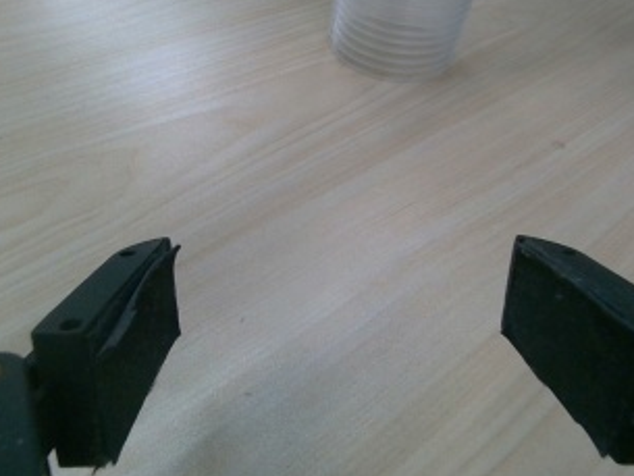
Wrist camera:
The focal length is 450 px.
### Which is nearer to the camera, would you say: the surface at (92,69) or the surface at (260,408)?
The surface at (260,408)

### From this vantage point, how far off is the surface at (198,454)?
0.127m

### is the surface at (73,69) behind the surface at (179,223) depth-wise
Yes

### Could you estimate how far the surface at (312,113) is from the camera?
0.220m

### Now find how far the surface at (92,69) is from the surface at (73,69).
0.009m

### Estimate depth: the surface at (256,373).
0.142m

